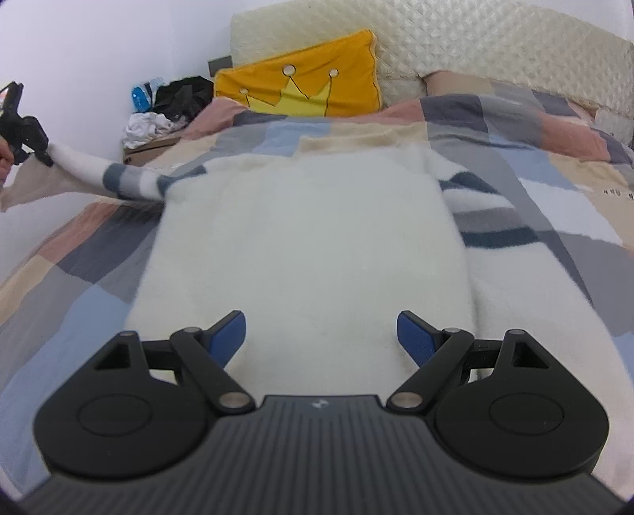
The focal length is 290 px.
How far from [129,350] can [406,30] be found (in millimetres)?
1129

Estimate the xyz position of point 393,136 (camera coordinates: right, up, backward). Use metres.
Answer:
(0.161, 0.244, -0.627)

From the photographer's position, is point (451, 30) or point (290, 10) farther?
point (290, 10)

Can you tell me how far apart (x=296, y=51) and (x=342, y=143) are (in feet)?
1.82

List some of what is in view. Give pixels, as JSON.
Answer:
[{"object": "cream sweater", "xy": [309, 237]}]

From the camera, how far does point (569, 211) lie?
34.4 cm

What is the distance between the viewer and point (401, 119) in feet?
2.32

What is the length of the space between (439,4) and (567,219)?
898 mm

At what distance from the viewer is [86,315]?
0.805 ft

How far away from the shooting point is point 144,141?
1.00 m

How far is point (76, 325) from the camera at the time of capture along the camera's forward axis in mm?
233

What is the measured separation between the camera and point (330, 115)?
0.85 m

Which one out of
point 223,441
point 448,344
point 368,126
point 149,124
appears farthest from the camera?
point 149,124

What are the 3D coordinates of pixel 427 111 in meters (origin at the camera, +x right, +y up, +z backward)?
(0.275, 0.346, -0.681)

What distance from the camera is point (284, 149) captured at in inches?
24.74

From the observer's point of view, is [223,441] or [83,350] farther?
[83,350]

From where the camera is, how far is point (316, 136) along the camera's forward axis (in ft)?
2.22

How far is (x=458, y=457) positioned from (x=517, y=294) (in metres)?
0.22
